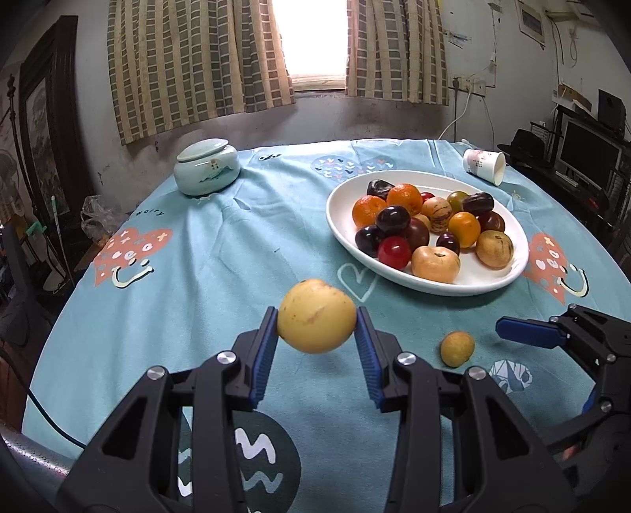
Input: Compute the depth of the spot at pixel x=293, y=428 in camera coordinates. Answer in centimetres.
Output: around 12.9 centimeters
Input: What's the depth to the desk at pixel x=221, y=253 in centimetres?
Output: around 27.3 centimeters
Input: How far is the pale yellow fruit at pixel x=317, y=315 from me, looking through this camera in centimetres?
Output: around 10.2 centimeters
